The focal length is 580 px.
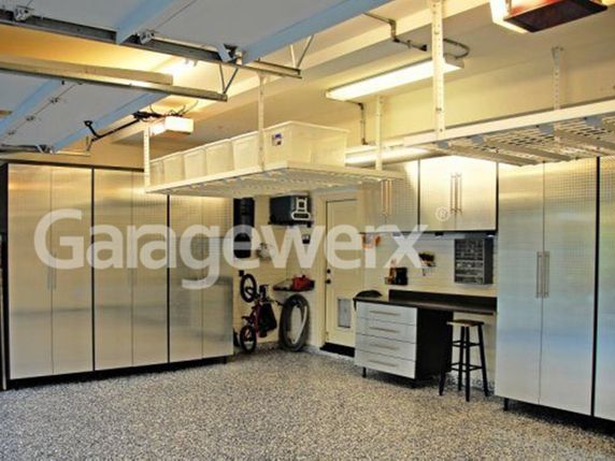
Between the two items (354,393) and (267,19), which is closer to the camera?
(267,19)

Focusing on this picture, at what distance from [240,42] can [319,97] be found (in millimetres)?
2832

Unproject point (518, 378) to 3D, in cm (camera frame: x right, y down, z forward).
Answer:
(185, 130, 508)

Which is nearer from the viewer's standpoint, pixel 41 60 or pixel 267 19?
pixel 267 19

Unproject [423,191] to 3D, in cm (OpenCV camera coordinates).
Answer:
(122, -41, 611)

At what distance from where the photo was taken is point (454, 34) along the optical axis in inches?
146

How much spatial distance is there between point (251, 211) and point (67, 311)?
2784mm

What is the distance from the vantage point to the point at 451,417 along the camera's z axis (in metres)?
5.01

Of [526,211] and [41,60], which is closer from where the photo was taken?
[41,60]

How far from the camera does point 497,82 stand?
4.92m

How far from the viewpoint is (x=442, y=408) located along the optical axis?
17.3ft

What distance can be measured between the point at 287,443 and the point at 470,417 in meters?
1.69

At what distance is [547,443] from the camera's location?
14.4ft

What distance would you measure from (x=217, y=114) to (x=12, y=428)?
3.34 meters

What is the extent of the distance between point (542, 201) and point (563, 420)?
1876 mm

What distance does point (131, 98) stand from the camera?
364 centimetres

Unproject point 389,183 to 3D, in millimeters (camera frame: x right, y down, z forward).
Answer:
(920, -530, 6488)

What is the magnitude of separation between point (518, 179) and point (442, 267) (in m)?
1.59

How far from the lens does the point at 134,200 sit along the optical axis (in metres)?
6.73

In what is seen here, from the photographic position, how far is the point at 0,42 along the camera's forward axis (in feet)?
12.7

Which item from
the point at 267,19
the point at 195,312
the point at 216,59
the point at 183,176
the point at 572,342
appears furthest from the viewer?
the point at 195,312

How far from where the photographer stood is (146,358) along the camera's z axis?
6.81 m

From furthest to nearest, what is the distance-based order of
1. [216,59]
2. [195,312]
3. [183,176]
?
[195,312]
[183,176]
[216,59]
